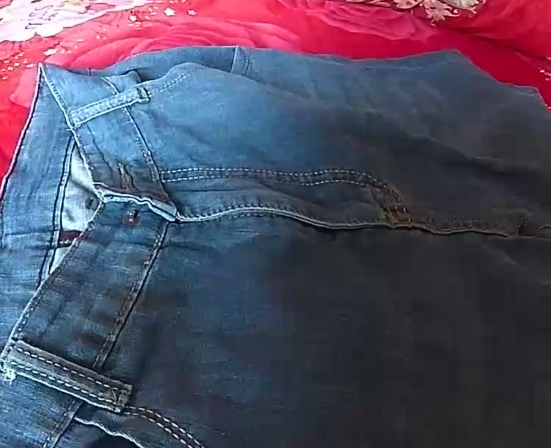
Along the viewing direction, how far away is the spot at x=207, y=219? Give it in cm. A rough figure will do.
Close to 22 centimeters.
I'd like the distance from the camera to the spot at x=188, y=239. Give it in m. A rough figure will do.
Looks like 0.21 meters.
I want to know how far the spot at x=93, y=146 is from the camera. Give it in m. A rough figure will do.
Its depth is about 0.27 meters.
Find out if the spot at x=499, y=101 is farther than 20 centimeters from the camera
yep
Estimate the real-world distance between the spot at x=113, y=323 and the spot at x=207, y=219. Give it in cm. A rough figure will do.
Close to 8 centimeters.
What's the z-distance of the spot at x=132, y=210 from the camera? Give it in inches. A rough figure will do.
I'd estimate 9 inches.
